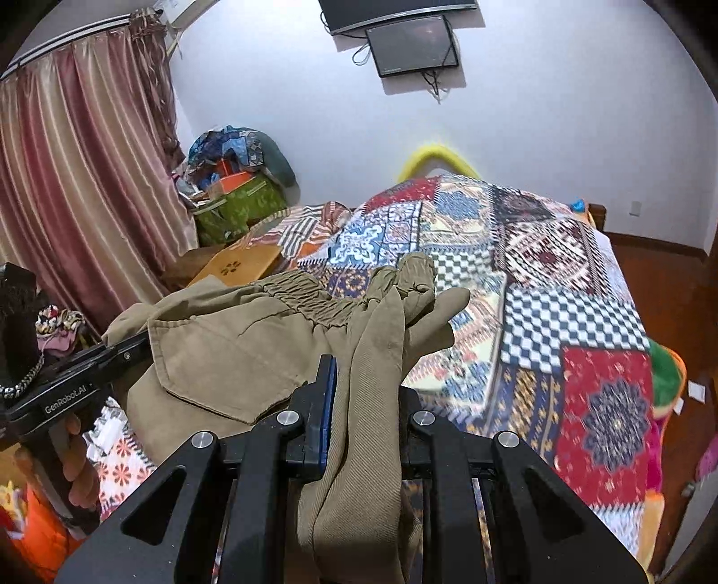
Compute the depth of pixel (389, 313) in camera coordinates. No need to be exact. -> 131 millimetres
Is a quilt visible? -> yes
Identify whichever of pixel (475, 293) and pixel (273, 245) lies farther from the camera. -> pixel (273, 245)
